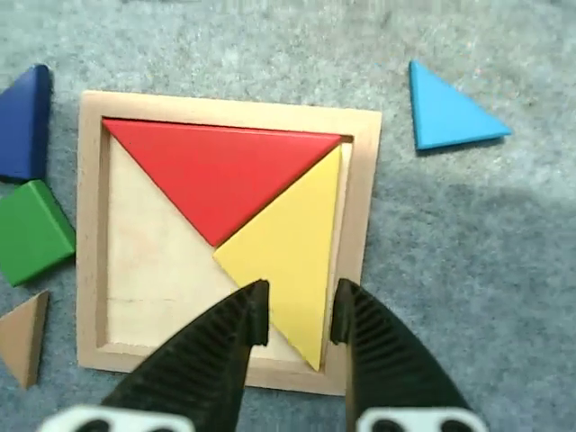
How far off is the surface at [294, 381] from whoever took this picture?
178 mm
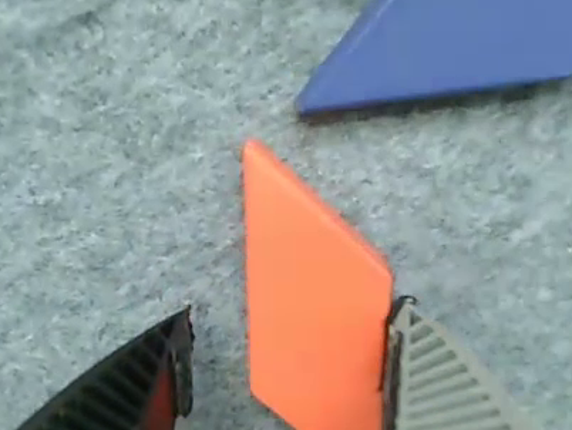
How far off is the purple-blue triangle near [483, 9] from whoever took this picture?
99 mm
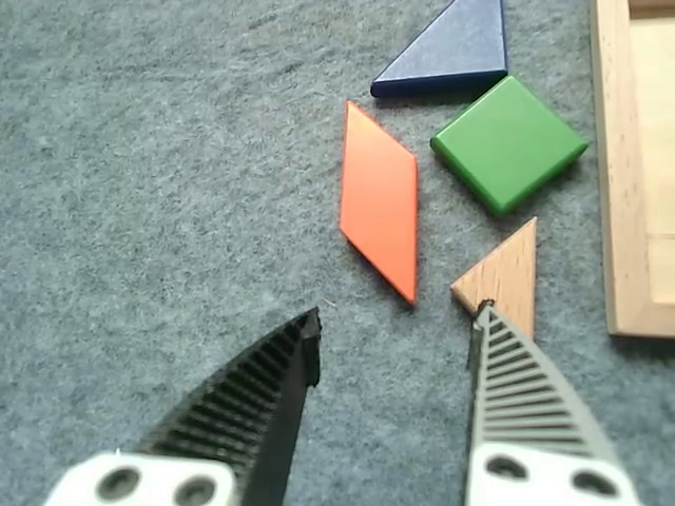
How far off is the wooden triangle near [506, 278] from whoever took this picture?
146 mm
